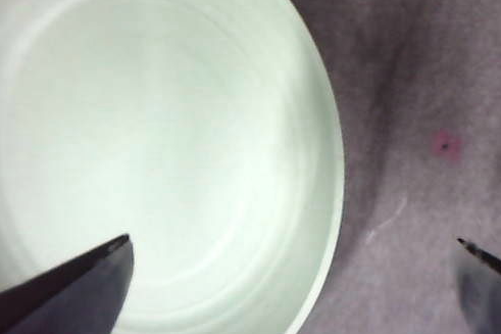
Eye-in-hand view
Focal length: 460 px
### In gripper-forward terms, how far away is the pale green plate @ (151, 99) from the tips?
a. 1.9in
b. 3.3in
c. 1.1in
b

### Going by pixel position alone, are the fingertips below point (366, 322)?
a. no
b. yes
a

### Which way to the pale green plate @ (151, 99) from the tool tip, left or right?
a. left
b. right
a

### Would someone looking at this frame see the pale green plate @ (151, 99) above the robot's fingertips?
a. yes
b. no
a

